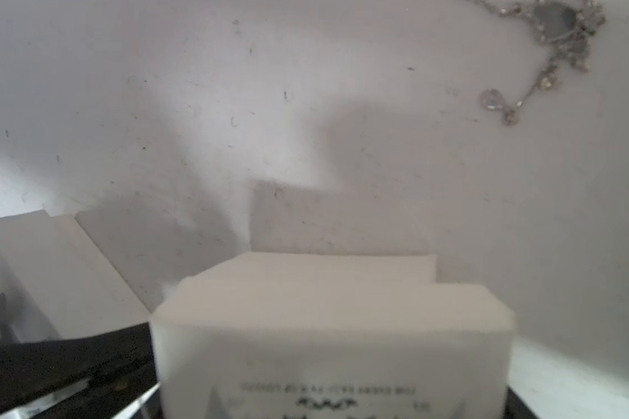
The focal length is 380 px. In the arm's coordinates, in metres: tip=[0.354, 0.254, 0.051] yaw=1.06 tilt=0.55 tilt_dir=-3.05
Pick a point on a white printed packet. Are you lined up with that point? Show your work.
White printed packet: pixel (330, 341)
Spot straight below the gripper: (336, 388)
Gap right in the picture ~ 0.007 m
Gap up in the picture ~ 0.021 m
Picture right, in the arm's axes = (cos(yaw), sin(yaw)) = (cos(1.06), sin(1.06)) = (0.489, 0.872)
Picture up, in the arm's axes = (-sin(yaw), cos(yaw)) = (-0.872, 0.489)
Move = gap right * picture right + gap up * picture up = 0.007 * (0.489, 0.872) + 0.021 * (-0.872, 0.489) = (-0.015, 0.016) m
Target = tip + move = (0.354, 0.254) + (-0.015, 0.016) = (0.339, 0.270) m
Length of the move = sqrt((-0.015)**2 + 0.016**2) = 0.022 m
Lined up (within 0.02 m)? 0.022 >= 0.02, so no
